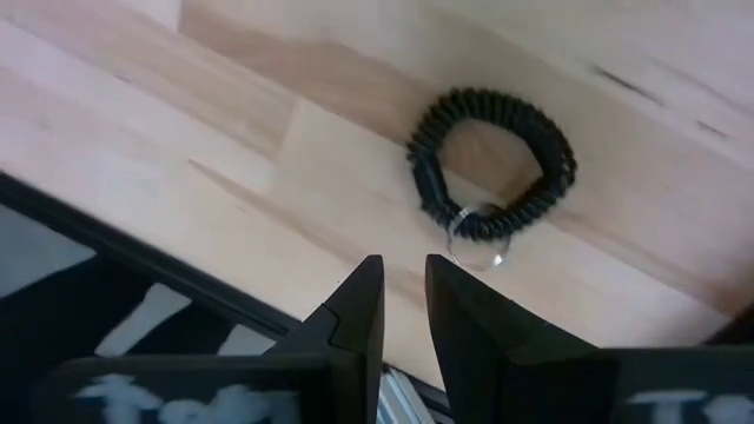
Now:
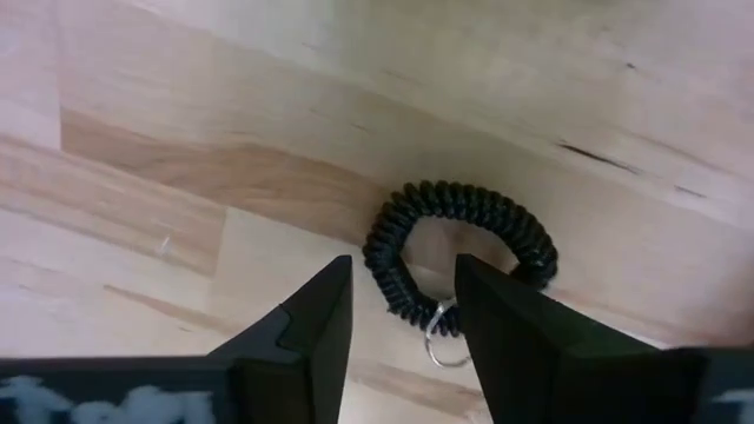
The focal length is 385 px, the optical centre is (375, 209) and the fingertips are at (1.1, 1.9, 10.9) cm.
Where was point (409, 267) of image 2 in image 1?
[443, 169]
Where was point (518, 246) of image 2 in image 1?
[543, 156]
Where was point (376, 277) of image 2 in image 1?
[413, 172]
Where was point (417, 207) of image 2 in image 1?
[459, 109]
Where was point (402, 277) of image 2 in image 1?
[435, 179]
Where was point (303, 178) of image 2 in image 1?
[365, 76]
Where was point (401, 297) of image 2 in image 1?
[432, 197]
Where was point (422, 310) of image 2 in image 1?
[448, 212]
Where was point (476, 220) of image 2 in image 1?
[509, 126]
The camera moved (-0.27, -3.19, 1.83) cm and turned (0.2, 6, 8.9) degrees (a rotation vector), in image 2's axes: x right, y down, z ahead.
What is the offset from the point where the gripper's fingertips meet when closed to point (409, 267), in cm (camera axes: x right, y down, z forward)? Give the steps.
Match in image 1: (443, 169)
Lens distortion: small
Without the rotation = (443, 169) rotated by (-0.2, -6, -8.9) degrees = (395, 164)
Shift in y = 164 - 267 = -103 px
Pixels from centre = 164 - 209 = -45 px
Depth = (focal length * move down - pixels from centre * move ahead) / shift = (385 * (-3.19) - (-45) * 1.83) / (-103) = (-1228.15 - (-82.35)) / (-103) = -1145.8 / (-103) = 11.1 cm
Right of the camera = (x - centre x) * depth / focal length = (409 - 375) * 11.1 / 385 = 1.0 cm
Down from the camera = (y - centre y) * depth / focal length = (267 - 209) * 11.1 / 385 = 1.7 cm
From the fingertips = (right, down, depth) - fingertips = (1.0, 1.7, 11.1) - (1.1, 1.9, 10.9) = (-0.1, -0.2, 0.2) cm
Between the fingers? yes
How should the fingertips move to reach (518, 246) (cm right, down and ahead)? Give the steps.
Match in image 1: (543, 156)
Lens distortion: small
Without the rotation = (543, 156) rotated by (-0.2, -6, -8.9) degrees = (487, 138)
Shift in y = 138 - 246 = -108 px
Pixels from centre = 138 - 209 = -71 px
Depth = (focal length * move down - pixels from centre * move ahead) / shift = (385 * (-3.19) - (-71) * 1.83) / (-108) = (-1228.15 - (-129.93)) / (-108) = -1098.22 / (-108) = 10.2 cm
Right of the camera = (x - centre x) * depth / focal length = (518 - 375) * 10.2 / 385 = 3.8 cm
Down from the camera = (y - centre y) * depth / focal length = (246 - 209) * 10.2 / 385 = 1.0 cm
From the fingertips = (right, down, depth) - fingertips = (3.8, 1.0, 10.2) - (1.1, 1.9, 10.9) = (2.7, -0.9, -0.7) cm
Between the fingers? maybe
